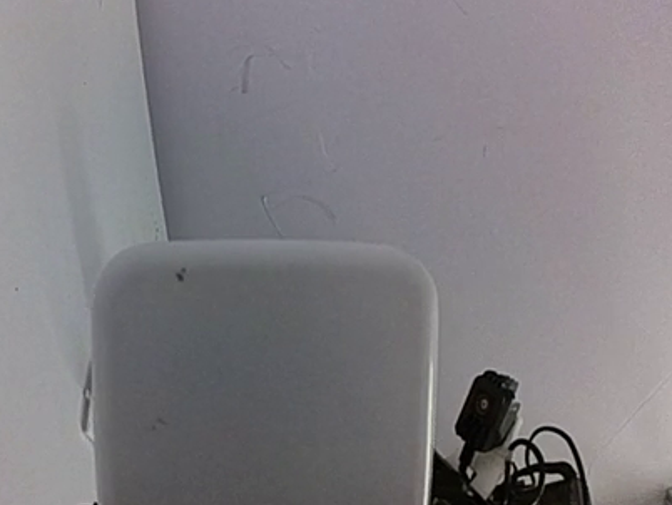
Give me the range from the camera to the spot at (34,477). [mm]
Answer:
About 225 millimeters
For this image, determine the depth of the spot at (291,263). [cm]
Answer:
About 8.4 centimeters
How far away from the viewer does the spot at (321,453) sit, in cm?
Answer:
About 8.1 centimeters
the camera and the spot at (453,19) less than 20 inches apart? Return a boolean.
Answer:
False
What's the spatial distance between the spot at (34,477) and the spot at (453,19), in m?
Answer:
About 0.616 meters
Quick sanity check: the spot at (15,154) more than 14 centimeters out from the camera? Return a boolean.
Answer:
True
